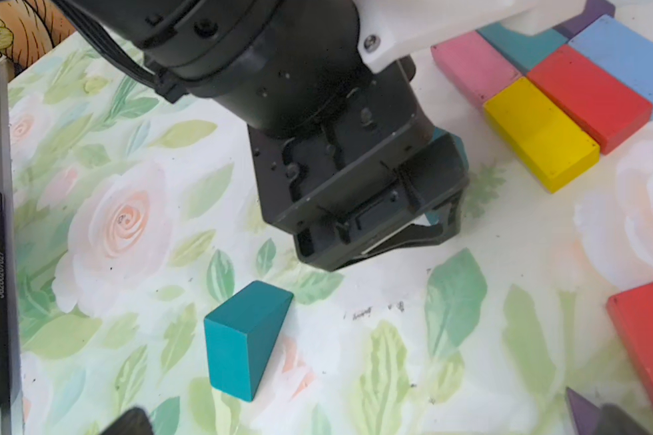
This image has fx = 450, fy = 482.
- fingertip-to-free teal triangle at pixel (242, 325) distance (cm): 15.4
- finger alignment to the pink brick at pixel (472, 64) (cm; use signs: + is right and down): [+6.0, -1.9]
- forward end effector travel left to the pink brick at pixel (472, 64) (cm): 20.8
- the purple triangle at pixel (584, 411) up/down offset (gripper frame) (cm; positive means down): +7.2
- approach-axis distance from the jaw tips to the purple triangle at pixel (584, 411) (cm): 5.8
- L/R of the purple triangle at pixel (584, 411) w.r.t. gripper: right
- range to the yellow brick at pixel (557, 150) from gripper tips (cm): 17.7
